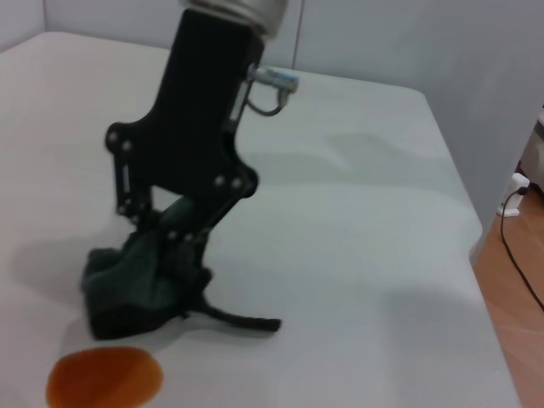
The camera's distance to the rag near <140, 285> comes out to 0.305m.
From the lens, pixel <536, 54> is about 0.789m away.
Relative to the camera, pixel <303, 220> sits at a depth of 0.463m.
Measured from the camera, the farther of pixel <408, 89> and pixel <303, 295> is pixel <408, 89>.
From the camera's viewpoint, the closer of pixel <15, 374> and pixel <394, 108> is pixel <15, 374>.
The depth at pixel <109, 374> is 0.298m.
